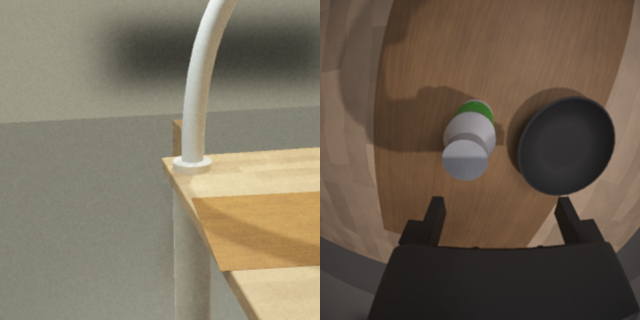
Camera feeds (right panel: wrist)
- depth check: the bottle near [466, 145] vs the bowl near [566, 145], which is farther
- The bowl.
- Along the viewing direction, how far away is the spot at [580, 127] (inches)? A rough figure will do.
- 8 in from the camera.
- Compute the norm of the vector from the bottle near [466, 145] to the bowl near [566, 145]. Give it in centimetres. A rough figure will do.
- The distance is about 17 cm.
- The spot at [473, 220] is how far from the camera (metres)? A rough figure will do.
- The depth is 0.30 m.
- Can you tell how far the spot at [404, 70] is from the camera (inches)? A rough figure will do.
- It's 7 in away.
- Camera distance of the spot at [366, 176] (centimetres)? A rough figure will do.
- 27 cm.
